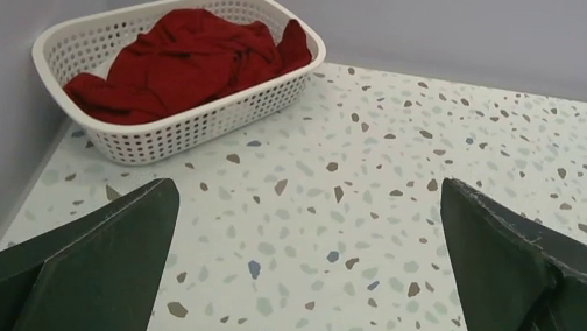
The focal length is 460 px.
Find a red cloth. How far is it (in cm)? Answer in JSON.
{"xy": [197, 57], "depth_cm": 62.3}
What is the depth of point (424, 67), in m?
0.85
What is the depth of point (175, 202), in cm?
14.9
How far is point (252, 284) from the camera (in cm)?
46.7
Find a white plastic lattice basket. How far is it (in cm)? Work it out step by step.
Pixel: (75, 46)
Edge pixels: (61, 107), (308, 25)
Span in the image = sqrt((308 - 61)^2 + (107 - 25)^2) = 260 px
Physical span ≈ 35.5 cm
Depth = focal length * physical span / span in the image = 460 * 35.5 / 260 = 62.8 cm
